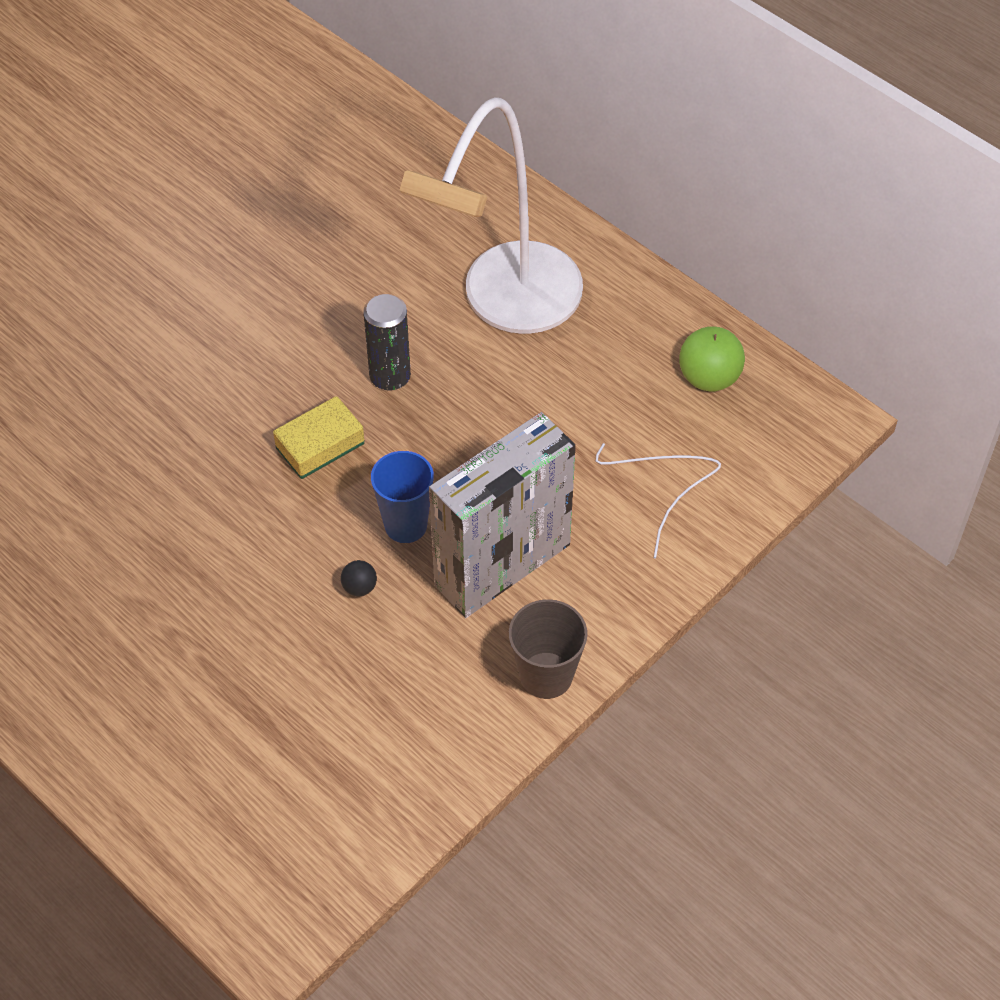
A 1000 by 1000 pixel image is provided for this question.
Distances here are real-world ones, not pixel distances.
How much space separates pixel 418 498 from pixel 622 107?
1011 millimetres

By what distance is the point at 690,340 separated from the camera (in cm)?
235.9

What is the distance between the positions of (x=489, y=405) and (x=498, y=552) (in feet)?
0.976

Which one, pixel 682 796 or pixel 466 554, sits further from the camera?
pixel 682 796

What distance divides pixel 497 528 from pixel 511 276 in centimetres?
49.9

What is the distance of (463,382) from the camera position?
2.404 m

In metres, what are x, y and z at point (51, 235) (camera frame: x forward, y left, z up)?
(2.546, 0.607, 0.358)

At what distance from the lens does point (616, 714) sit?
2922mm

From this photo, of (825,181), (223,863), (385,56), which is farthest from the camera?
(385,56)

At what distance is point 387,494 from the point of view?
2.255 m

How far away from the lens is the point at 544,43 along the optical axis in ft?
9.758

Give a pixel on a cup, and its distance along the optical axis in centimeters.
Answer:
(547, 645), 216.5 centimeters

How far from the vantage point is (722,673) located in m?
2.963

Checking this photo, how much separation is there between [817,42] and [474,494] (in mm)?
915

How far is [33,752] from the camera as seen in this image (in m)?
2.108

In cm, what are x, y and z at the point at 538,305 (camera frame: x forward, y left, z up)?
(245.2, -5.0, 25.3)

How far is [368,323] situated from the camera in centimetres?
229.5

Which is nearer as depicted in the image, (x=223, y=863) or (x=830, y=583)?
(x=223, y=863)
